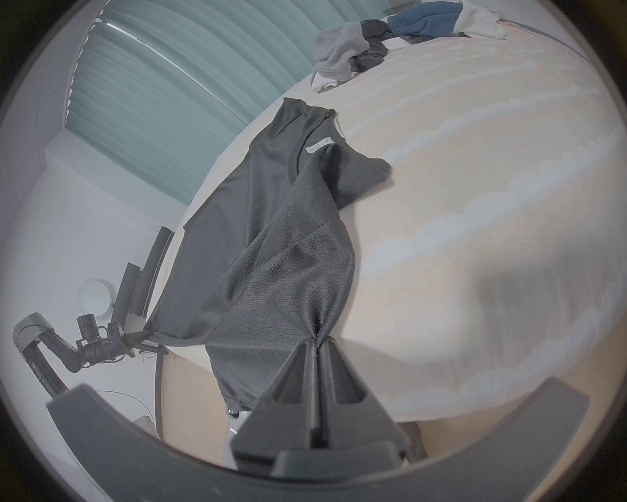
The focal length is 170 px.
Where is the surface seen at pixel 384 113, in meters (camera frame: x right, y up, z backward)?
(0.078, 0.148, -0.142)

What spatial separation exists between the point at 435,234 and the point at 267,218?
15.5 cm

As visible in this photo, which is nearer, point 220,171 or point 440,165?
point 440,165

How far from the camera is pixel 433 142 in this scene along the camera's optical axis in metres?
0.093

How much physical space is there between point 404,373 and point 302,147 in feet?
0.805

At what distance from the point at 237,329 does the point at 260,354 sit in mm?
34

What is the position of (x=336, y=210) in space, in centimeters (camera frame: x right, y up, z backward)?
(1.6, 2.7, -11.1)

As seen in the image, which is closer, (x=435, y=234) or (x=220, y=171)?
(x=435, y=234)

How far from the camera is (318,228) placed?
110 mm

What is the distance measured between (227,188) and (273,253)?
0.328 metres

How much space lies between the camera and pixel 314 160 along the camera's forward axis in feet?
0.400

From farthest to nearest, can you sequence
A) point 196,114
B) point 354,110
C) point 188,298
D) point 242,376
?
point 196,114 → point 188,298 → point 354,110 → point 242,376

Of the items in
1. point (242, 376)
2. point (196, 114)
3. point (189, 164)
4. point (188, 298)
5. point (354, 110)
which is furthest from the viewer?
point (189, 164)

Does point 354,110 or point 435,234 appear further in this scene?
point 354,110

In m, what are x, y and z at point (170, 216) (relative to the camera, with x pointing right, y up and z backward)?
(-2.048, 0.488, -1.964)

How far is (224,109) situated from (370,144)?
178.4 cm

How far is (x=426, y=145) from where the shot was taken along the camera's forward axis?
9.7cm

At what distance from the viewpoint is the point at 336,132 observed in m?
0.177

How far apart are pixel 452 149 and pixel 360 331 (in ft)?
0.426

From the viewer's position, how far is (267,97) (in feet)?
3.639

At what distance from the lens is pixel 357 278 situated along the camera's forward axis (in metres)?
0.094

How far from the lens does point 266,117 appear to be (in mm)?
628

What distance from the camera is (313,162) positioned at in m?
0.121
